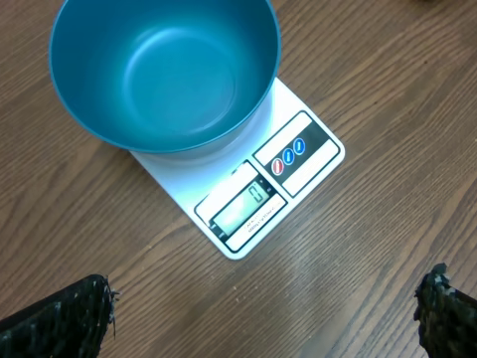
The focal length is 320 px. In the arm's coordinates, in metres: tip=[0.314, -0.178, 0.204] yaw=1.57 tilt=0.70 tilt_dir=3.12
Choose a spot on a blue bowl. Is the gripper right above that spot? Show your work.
Blue bowl: at (164, 64)
Going straight down, the gripper lands at: (262, 270)
Gap right in the picture ≈ -0.093 m
Gap up in the picture ≈ 0.184 m
Picture right, in the arm's axes = (cos(yaw), sin(yaw)) = (cos(1.57), sin(1.57)) = (0.001, 1.000)
Picture up, in the arm's axes = (-sin(yaw), cos(yaw)) = (-1.000, 0.001)
Move = gap right * picture right + gap up * picture up = -0.093 * (0.001, 1.000) + 0.184 * (-1.000, 0.001) = (-0.184, -0.093) m
Target = tip + move = (0.314, -0.178) + (-0.184, -0.093) = (0.130, -0.271) m
Length of the move = sqrt((-0.184)^2 + (-0.093)^2) = 0.206 m
Lined up (within 0.02 m)? 0.206 >= 0.02, so no
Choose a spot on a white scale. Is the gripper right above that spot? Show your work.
White scale: at (238, 188)
Going straight down, the gripper lands at: (262, 270)
Gap right in the picture ≈ -0.023 m
Gap up in the picture ≈ 0.073 m
Picture right, in the arm's axes = (cos(yaw), sin(yaw)) = (cos(1.57), sin(1.57)) = (0.001, 1.000)
Picture up, in the arm's axes = (-sin(yaw), cos(yaw)) = (-1.000, 0.001)
Move = gap right * picture right + gap up * picture up = -0.023 * (0.001, 1.000) + 0.073 * (-1.000, 0.001) = (-0.073, -0.023) m
Target = tip + move = (0.314, -0.178) + (-0.073, -0.023) = (0.241, -0.201) m
Length of the move = sqrt((-0.073)^2 + (-0.023)^2) = 0.077 m
Lined up (within 0.02 m)? 0.077 >= 0.02, so no
